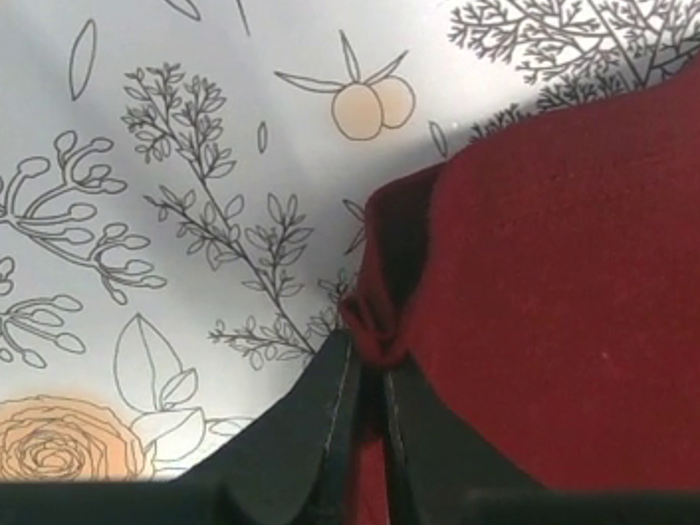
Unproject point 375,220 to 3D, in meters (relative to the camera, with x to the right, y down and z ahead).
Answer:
(0.005, -0.008, 0.149)

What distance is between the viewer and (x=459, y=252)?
5.93 inches

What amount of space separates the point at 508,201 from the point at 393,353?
0.036 m

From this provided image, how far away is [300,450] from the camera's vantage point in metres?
0.090

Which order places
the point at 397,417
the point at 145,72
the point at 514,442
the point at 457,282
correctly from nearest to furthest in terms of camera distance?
the point at 397,417
the point at 145,72
the point at 457,282
the point at 514,442

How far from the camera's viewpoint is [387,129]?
0.466 feet

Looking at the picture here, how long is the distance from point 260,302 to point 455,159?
0.159 ft

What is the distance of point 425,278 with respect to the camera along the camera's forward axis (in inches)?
5.96

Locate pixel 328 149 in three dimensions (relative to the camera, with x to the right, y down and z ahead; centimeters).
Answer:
(-0.4, -2.1, 14.3)

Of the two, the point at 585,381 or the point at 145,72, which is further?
the point at 585,381

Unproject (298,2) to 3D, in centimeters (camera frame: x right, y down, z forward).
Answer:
(-0.8, -4.3, 12.8)

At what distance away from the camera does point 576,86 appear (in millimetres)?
141

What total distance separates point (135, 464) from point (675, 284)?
0.124 metres

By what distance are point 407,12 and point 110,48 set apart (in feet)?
0.164

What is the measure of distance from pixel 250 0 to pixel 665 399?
0.124 meters

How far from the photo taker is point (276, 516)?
0.223 ft

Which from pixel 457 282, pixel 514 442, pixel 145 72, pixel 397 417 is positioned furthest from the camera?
pixel 514 442

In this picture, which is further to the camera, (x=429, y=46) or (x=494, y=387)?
(x=494, y=387)

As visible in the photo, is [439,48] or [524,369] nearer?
[439,48]

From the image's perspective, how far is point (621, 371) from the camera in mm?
169

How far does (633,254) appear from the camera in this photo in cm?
15.5

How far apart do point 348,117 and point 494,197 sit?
31 millimetres

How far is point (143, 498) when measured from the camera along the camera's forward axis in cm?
3.7
